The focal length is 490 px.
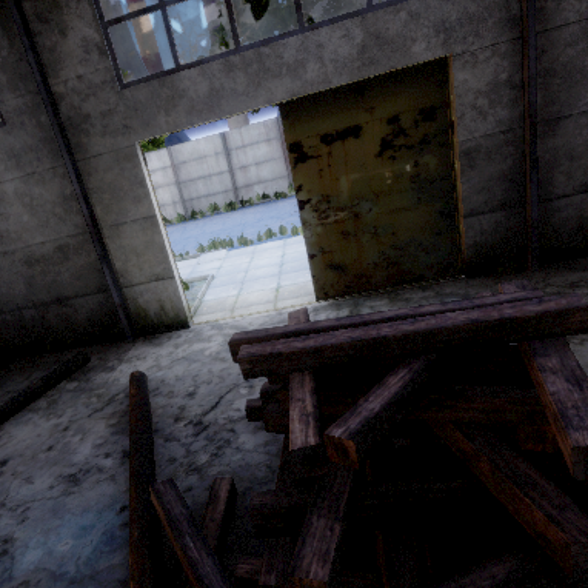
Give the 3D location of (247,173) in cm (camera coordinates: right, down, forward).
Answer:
(-262, -618, 2597)

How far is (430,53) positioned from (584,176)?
3384 mm

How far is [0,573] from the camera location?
4.66 metres

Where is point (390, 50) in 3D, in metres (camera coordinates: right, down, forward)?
(1.48, -3.96, 8.74)

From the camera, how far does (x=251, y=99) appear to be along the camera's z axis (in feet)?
29.4

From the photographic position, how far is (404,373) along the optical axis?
3.93 metres

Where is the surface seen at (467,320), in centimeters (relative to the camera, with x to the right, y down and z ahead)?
(129, 22, 403)

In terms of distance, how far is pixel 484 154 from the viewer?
928 cm

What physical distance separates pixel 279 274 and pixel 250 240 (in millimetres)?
4298

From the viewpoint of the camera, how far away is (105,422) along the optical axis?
7290 millimetres

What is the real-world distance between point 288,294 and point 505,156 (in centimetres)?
495

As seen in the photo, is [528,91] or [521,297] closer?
[521,297]

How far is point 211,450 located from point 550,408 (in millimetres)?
4105

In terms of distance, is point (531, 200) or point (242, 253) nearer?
point (531, 200)

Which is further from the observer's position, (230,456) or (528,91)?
(528,91)

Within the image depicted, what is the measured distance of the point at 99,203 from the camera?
9584mm

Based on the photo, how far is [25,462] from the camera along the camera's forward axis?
6.59 metres

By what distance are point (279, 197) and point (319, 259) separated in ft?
52.0

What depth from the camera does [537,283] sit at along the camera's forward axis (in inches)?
362

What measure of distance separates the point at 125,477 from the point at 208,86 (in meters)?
6.73

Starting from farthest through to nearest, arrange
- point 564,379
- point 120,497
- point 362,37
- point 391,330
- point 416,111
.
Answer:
point 416,111, point 362,37, point 120,497, point 391,330, point 564,379

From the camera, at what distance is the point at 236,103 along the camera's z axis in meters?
8.99

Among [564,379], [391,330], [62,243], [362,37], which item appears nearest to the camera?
[564,379]
